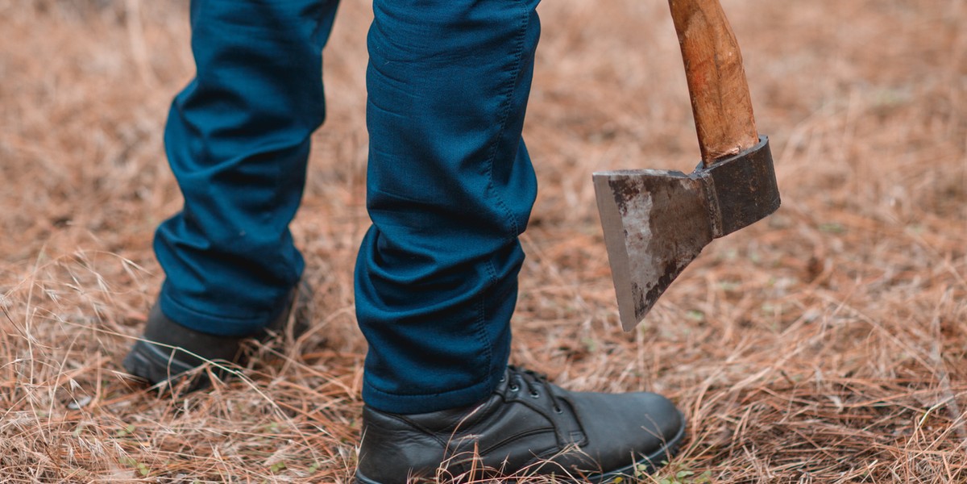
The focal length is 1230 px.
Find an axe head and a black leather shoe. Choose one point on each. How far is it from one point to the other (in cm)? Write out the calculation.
Axe head: at (677, 219), depth ≈ 105.1 cm
Black leather shoe: at (199, 348), depth ≈ 124.8 cm
Offset across the image ≈ 47.2 cm
Depth offset = 124.8 - 105.1 = 19.7 cm
Straight-line distance = sqrt(offset across the image^2 + depth offset^2) = sqrt(47.2^2 + 19.7^2) = 51.1 cm
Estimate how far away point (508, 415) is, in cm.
113.4
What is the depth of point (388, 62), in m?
1.01
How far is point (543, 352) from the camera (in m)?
1.41
